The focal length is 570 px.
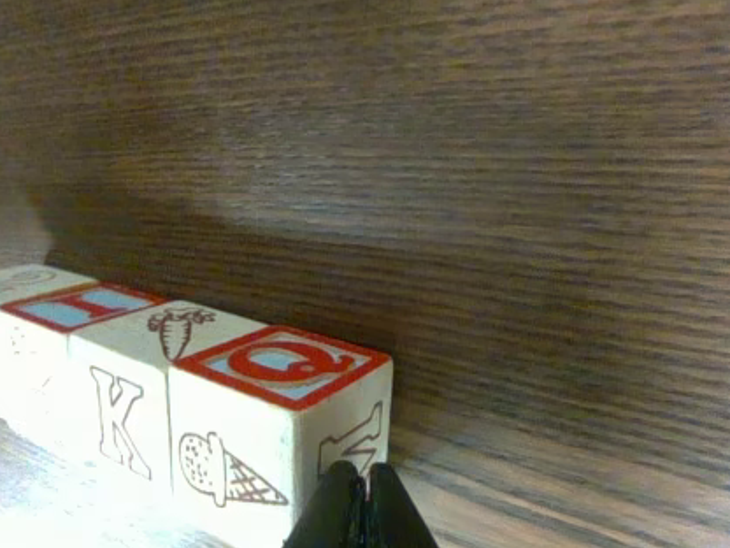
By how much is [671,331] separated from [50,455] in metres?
0.20

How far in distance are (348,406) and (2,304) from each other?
0.09 m

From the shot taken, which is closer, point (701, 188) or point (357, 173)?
point (701, 188)

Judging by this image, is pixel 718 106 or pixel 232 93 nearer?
pixel 718 106

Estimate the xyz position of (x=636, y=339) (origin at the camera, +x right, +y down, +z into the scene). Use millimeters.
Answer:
(42, 10, 87)

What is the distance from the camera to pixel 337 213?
0.11 meters

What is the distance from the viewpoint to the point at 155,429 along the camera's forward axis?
0.334 ft

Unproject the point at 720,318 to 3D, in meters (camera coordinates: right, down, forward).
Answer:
(0.051, 0.006, 0.081)

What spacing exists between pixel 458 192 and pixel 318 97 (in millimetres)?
33

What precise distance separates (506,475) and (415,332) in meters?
0.03

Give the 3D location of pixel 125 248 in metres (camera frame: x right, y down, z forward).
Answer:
(-0.062, -0.007, 0.146)

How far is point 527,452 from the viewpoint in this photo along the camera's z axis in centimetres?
10.1

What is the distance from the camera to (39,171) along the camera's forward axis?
0.521 ft

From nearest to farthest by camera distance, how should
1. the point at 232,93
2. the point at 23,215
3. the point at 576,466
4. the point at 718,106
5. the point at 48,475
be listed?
the point at 718,106 → the point at 576,466 → the point at 232,93 → the point at 23,215 → the point at 48,475

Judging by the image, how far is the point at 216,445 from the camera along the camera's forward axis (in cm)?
9.4

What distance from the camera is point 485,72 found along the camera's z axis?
91mm

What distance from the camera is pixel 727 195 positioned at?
3.06 inches

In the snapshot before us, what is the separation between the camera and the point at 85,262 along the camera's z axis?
15.7 centimetres

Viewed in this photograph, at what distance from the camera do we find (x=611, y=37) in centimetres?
8.1

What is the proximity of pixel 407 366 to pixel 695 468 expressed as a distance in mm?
50

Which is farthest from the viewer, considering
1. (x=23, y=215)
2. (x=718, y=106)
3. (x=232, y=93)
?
(x=23, y=215)

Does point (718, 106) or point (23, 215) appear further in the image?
point (23, 215)
